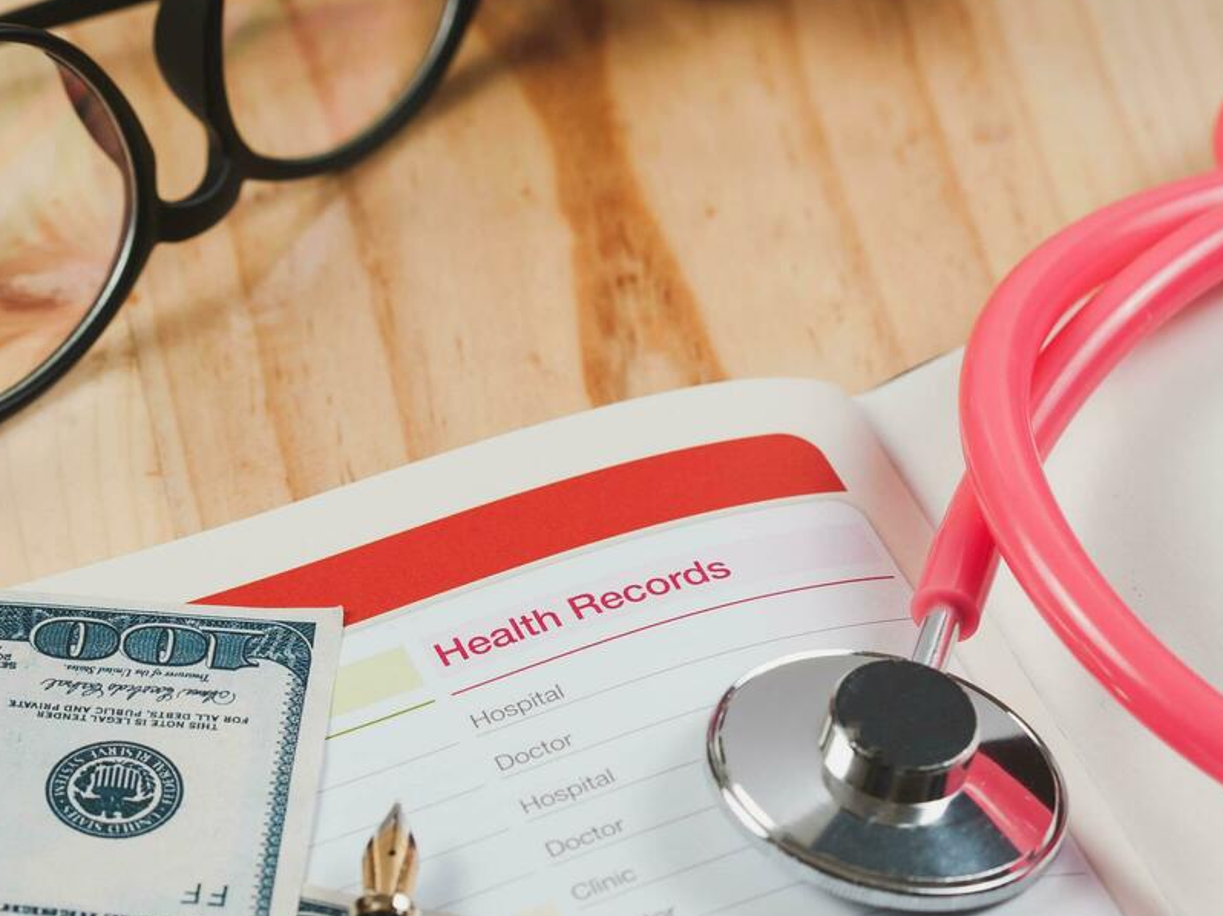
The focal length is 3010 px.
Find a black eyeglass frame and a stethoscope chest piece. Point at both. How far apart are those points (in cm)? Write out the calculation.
Black eyeglass frame: pixel (150, 218), depth ≈ 43.4 cm
Stethoscope chest piece: pixel (889, 778), depth ≈ 37.0 cm
Offset across the image ≈ 12.5 cm
Depth offset = 43.4 − 37.0 = 6.4 cm
Total distance = √(offset across the image² + depth offset²) = √(12.5² + 6.4²) = 14.0 cm
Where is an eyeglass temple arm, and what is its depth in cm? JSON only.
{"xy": [52, 9], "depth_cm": 46.2}
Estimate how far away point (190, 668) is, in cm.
38.8
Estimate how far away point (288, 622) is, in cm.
39.3
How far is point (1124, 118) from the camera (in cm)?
47.4
